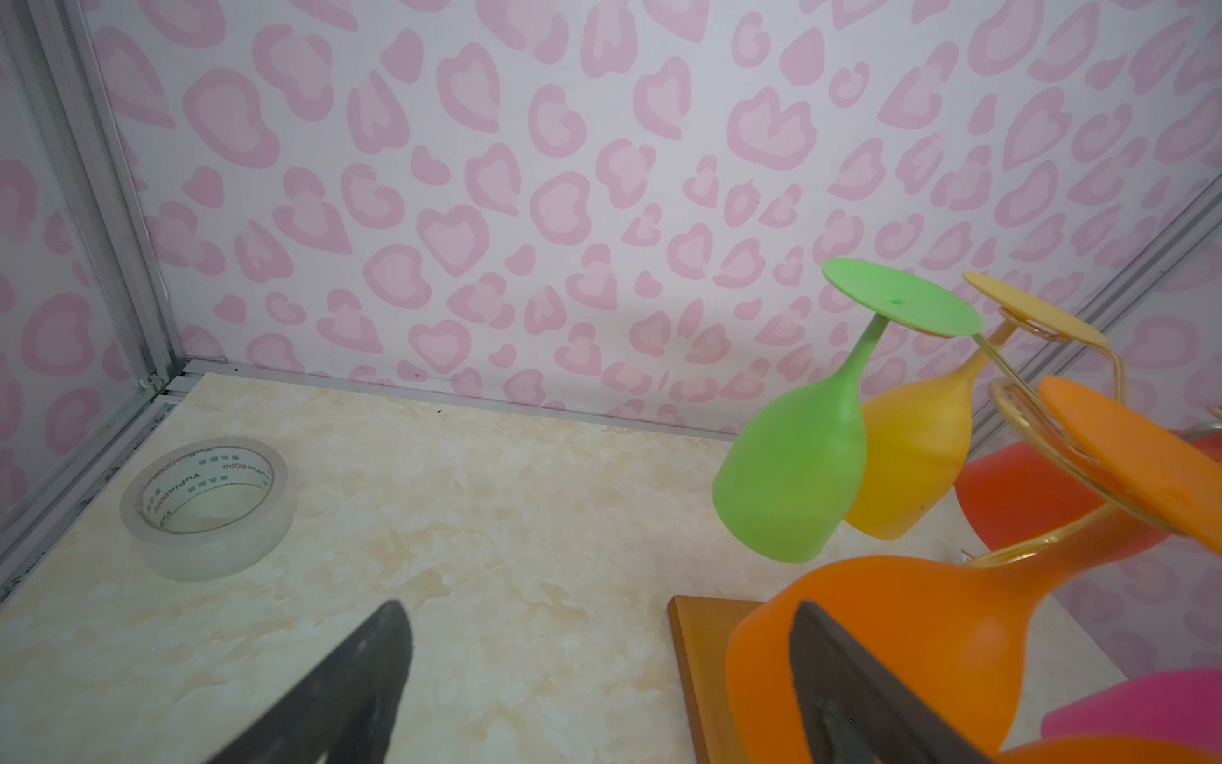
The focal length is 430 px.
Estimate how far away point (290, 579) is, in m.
0.345
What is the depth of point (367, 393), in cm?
51.8
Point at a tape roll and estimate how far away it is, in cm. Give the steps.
Position in the image: (205, 516)
Edge pixels: (186, 445), (233, 572)
Span in the image = sqrt((233 - 186)^2 + (572 - 445)^2) = 135 px
True span ≈ 10.7 cm
Depth = focal length * true span / span in the image = 430 * 10.7 / 135 = 34.1 cm
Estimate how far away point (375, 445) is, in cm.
46.2
